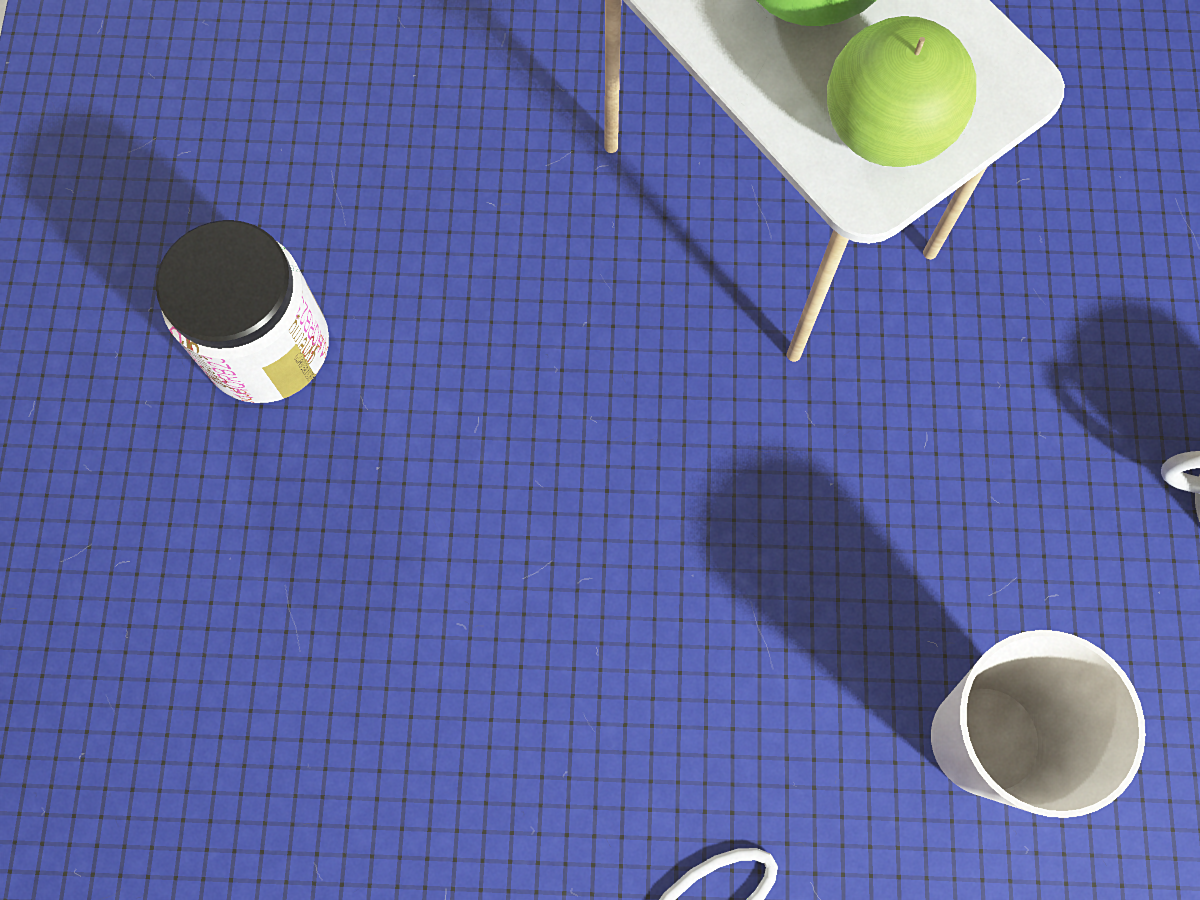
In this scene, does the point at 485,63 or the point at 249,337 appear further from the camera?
the point at 485,63

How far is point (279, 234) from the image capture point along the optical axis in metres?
0.84

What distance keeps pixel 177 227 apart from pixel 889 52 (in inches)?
19.34

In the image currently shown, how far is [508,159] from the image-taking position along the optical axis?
0.86m

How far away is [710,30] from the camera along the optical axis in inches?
25.52

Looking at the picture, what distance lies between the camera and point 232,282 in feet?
2.35

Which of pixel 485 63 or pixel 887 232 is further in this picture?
pixel 485 63

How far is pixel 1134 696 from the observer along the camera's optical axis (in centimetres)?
63.6

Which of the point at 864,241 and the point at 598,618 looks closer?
the point at 864,241

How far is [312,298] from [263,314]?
0.06 m

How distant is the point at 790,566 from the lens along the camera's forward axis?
77.3cm

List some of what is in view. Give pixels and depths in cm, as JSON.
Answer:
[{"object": "jar", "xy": [242, 310], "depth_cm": 71.2}]

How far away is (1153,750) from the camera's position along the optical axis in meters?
0.74

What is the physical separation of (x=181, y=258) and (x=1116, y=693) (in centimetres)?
55.8

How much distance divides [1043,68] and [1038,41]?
270 millimetres

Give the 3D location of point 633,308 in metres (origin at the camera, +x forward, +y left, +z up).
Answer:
(0.823, -0.022, 0.092)

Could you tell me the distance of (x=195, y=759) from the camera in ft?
2.43

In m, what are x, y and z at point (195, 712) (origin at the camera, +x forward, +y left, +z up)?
(0.747, 0.238, -0.154)
